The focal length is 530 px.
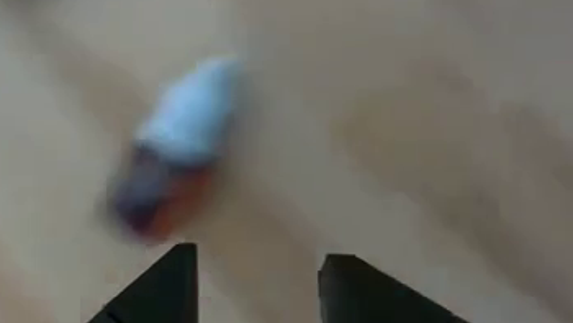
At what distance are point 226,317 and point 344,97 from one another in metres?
0.066

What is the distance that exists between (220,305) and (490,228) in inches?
2.83

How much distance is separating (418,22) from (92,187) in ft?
0.309

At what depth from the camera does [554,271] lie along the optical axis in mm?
141

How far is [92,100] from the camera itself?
0.137 m

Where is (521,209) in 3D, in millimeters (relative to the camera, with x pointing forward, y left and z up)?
(140, -58, -12)

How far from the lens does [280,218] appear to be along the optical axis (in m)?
0.139

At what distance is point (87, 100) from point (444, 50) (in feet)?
0.303

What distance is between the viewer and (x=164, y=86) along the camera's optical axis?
13.7 cm

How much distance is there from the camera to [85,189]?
138 mm

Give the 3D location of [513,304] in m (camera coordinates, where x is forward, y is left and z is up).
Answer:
(0.142, -0.057, -0.036)

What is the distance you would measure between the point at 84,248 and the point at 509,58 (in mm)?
120

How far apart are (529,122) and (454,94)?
19mm

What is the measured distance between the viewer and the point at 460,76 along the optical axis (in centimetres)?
13.8

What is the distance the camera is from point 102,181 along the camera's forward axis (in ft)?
0.454

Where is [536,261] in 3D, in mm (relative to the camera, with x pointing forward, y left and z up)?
(141, -62, -25)

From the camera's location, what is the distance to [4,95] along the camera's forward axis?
13.7 centimetres

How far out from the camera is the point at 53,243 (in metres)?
0.139
